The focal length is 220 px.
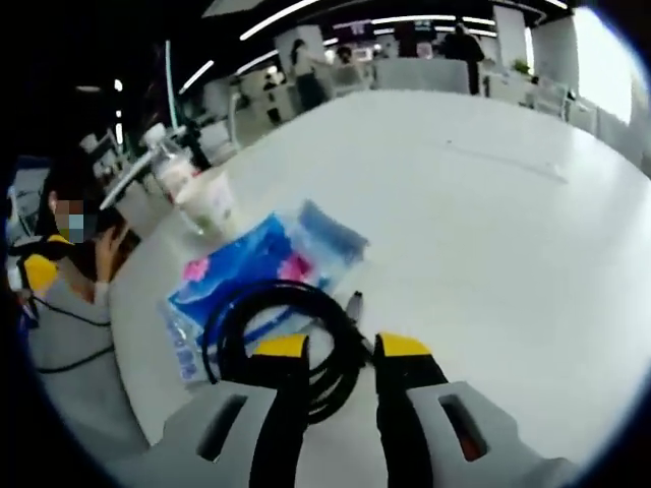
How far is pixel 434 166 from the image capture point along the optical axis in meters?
0.265

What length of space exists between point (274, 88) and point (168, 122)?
3.829 metres

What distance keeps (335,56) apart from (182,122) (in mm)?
2711

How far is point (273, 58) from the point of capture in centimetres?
281.9

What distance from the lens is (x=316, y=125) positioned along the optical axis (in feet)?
1.710

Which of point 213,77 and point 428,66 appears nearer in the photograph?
point 428,66

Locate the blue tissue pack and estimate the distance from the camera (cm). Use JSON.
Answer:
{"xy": [259, 266], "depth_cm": 17.2}

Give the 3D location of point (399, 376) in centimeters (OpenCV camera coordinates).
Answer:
(2.4, 5.0, 6.5)

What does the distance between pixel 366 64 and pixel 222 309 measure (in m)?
3.068

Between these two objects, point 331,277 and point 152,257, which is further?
point 152,257

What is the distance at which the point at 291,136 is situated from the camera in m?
0.496

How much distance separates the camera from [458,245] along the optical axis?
0.562 feet

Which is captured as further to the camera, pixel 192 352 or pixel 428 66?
pixel 428 66

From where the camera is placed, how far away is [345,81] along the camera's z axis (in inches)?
84.58

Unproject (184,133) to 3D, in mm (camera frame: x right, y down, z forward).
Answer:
(-361, -254, 380)

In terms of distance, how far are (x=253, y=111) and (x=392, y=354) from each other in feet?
15.011

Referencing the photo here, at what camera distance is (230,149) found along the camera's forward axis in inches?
55.23

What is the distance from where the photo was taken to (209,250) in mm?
252

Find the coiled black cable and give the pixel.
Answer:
[233, 327]
